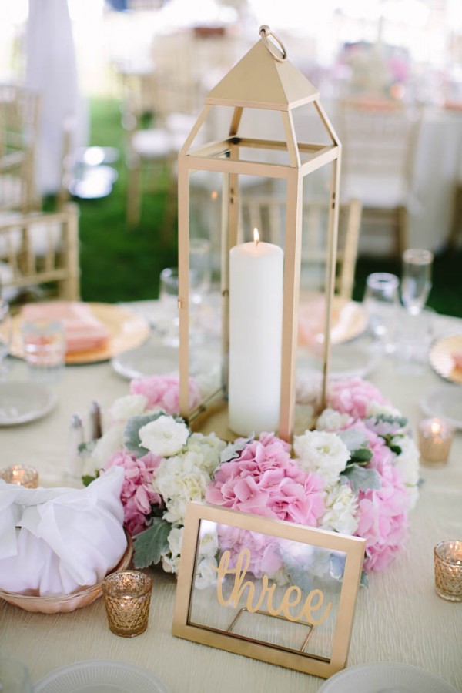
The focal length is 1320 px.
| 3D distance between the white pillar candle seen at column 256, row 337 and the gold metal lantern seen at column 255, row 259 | 0.11 m |
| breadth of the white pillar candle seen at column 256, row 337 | 0.07 m |
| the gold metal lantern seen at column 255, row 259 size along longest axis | 0.57 m |
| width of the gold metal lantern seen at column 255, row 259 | 0.22 m |
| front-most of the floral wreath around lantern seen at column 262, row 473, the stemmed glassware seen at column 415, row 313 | the floral wreath around lantern |
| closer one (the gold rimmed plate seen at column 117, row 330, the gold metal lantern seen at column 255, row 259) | the gold metal lantern |
